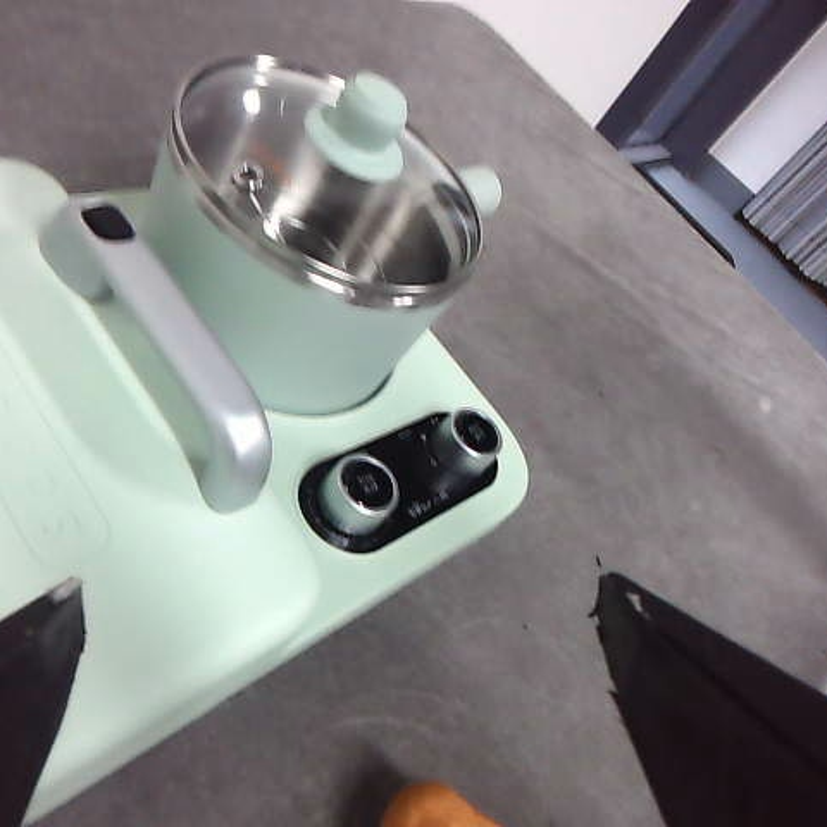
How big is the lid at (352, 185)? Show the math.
Physical size ≈ 15.4 cm
Endpoints: (178, 98), (477, 247)
Size in pixels = sqrt((477 - 178)^2 + (247 - 98)^2) = 334 px
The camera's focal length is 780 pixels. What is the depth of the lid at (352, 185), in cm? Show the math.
Depth = focal length * physical size / size in pixels = 780 * 15.4 / 334 = 36.0 cm
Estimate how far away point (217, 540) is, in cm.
28.7
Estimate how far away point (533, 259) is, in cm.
70.0
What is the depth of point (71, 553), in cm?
26.2
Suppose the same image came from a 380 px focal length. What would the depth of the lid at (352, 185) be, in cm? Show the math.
Depth = focal length * physical size / size in pixels = 380 * 15.4 / 334 = 17.5 cm
